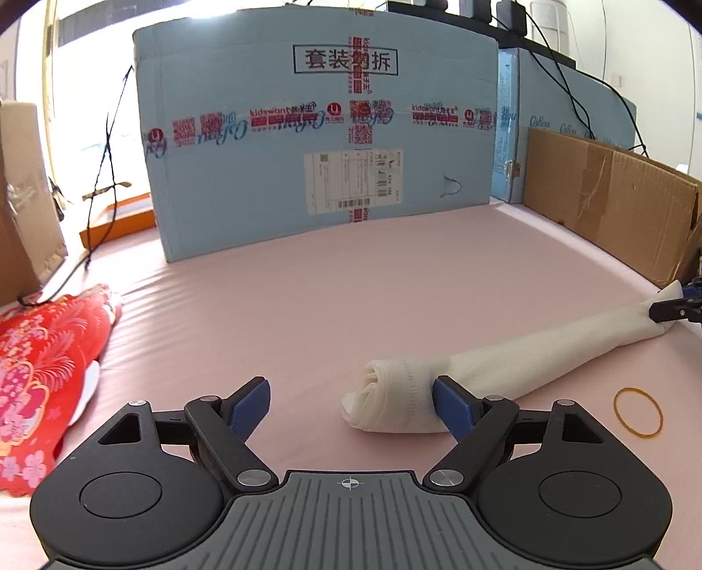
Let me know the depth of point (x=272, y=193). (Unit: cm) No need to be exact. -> Its depth is about 35cm.
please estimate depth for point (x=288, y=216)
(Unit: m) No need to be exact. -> Somewhere near 0.37m.
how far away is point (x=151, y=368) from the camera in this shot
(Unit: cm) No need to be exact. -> Somewhere near 20cm.
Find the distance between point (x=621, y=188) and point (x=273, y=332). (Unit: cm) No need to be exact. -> That's roughly 43cm.
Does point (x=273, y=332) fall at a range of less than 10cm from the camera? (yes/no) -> No
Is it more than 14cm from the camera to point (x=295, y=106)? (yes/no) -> Yes
